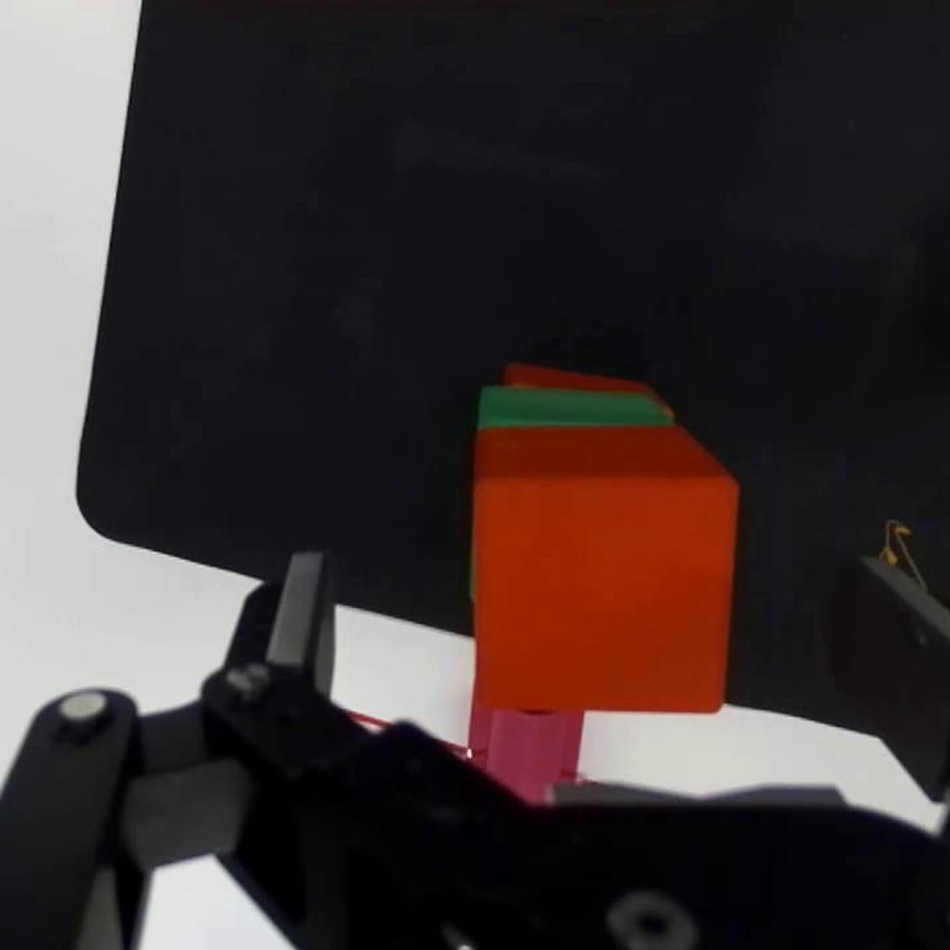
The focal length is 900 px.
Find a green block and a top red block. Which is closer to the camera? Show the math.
Green block: at (573, 407), depth ≈ 24.1 cm
Top red block: at (611, 582), depth ≈ 17.7 cm
Compare the depths: 17.7 < 24.1
Answer: top red block
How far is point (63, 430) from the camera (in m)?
0.34
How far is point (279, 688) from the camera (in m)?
0.11
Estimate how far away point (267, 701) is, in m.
0.11
